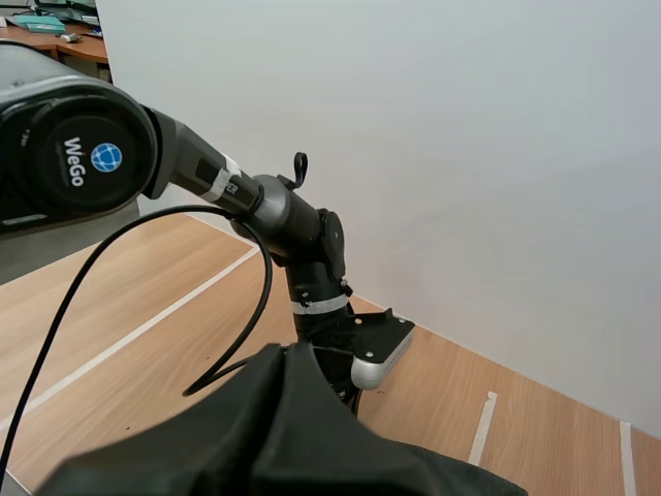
what is distance of pixel (x=437, y=117) to the camera
In cm, please.

46.8 centimeters

Which has the larger depth value, pixel (x=532, y=476) or pixel (x=51, y=274)?

Pixel (x=51, y=274)

I want the one farther from the camera, pixel (x=68, y=50) or pixel (x=353, y=362).

Pixel (x=68, y=50)

Tell me the distance from the viewpoint to pixel (x=642, y=226). In cm, please.

41.4 centimeters

Tell me the distance from the viewpoint to pixel (x=590, y=347). In cm, please.

50.1 centimeters

